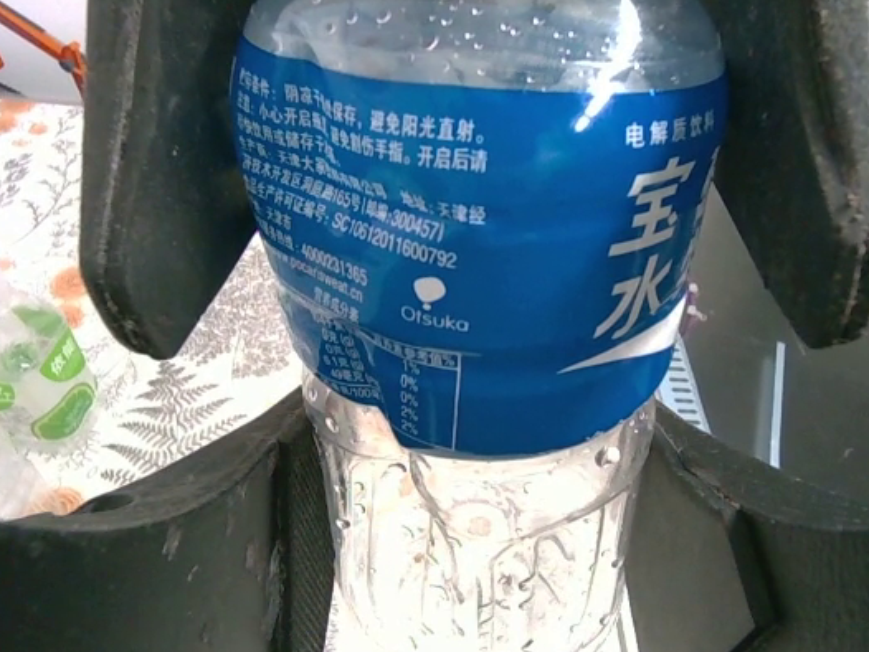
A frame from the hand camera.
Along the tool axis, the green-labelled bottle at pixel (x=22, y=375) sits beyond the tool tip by 13.3 cm.
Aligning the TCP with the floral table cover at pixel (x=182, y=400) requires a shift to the left.
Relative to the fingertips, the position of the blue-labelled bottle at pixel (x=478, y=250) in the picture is higher.
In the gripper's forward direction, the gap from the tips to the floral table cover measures 18.1 cm.
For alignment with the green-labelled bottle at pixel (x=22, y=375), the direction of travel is left.
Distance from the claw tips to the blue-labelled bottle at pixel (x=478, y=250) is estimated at 8.6 cm.
